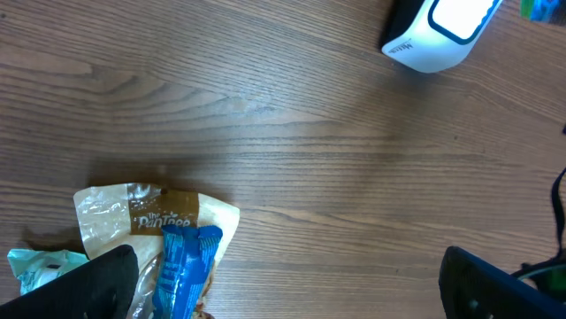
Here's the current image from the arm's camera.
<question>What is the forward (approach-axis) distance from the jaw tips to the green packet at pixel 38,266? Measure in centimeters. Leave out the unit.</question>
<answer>11.9</answer>
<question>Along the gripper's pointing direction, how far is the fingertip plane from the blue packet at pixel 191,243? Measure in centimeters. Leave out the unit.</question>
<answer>13.5</answer>
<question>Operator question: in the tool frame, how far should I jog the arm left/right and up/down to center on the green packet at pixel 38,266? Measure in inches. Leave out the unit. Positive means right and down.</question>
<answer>(-8.8, 5.1)</answer>
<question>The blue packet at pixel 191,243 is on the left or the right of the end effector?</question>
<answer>left</answer>
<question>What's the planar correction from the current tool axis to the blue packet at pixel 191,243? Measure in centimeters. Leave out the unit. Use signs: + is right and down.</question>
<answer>(-8.6, 11.5)</answer>
